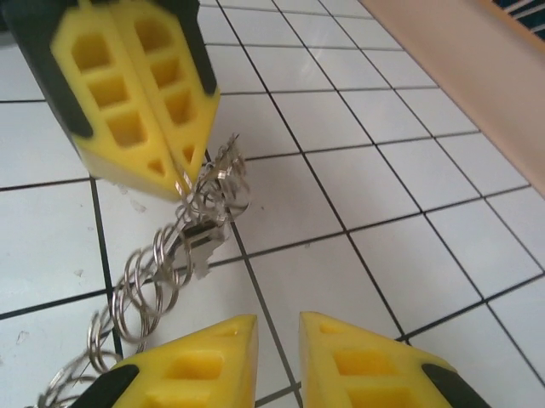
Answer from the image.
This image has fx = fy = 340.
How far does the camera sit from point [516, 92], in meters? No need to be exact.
0.46 m.
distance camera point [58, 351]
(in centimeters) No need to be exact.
20 cm.
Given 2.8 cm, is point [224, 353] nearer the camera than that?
No.
